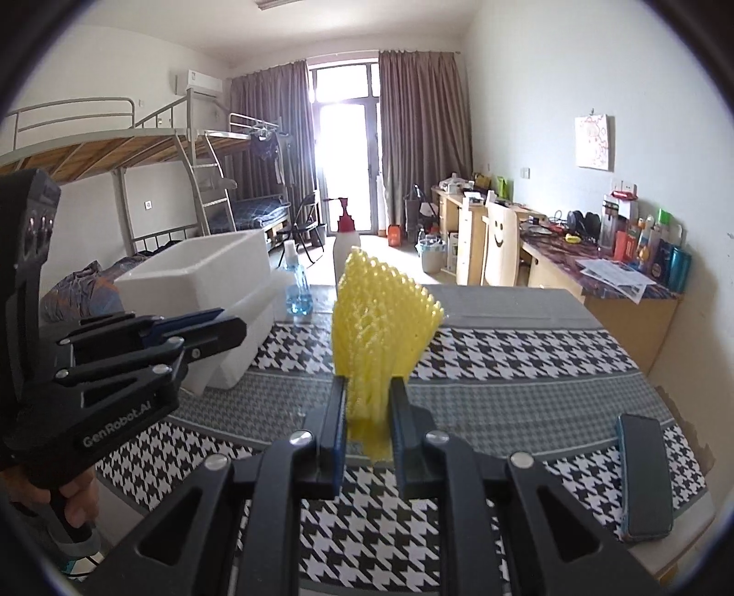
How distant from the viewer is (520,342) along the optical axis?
1.225ft

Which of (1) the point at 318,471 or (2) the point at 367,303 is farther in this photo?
(2) the point at 367,303

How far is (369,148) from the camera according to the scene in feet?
10.993

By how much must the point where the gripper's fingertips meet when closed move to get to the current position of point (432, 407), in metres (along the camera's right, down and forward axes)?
(0.069, 0.066, 0.156)

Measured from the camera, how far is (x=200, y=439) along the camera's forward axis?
245 mm

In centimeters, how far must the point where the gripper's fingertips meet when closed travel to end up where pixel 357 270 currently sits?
6.5

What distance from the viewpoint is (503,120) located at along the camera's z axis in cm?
194.3

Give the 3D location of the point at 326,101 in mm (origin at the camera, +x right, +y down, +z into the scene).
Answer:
(-565, -2918, 3048)

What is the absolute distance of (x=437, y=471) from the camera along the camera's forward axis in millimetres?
65

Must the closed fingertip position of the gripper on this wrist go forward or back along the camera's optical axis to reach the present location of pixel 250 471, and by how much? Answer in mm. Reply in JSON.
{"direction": "back", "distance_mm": 67}

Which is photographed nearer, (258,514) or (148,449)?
(258,514)

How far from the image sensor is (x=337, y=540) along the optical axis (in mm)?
163

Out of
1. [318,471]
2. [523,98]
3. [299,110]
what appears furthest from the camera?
[299,110]

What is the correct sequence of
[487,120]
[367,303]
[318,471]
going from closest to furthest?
1. [318,471]
2. [367,303]
3. [487,120]

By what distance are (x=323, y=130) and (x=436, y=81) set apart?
5.539ft

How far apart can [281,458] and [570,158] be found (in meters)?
1.842

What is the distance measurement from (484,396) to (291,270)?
34.4cm

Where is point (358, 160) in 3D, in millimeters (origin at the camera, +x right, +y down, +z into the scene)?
(-133, -2081, 3449)

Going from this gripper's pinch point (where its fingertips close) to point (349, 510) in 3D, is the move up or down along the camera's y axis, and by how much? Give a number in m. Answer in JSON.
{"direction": "down", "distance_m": 0.125}

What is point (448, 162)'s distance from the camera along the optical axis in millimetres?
3214

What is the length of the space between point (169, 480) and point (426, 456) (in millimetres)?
280

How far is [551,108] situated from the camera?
1140 millimetres

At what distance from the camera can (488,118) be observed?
2.277 meters

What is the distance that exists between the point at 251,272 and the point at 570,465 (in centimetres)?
44.3

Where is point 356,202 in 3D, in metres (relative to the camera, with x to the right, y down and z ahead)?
(-0.156, -1.534, 3.736)

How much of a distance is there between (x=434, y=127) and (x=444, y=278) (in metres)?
2.158

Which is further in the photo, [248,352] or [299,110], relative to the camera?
[299,110]
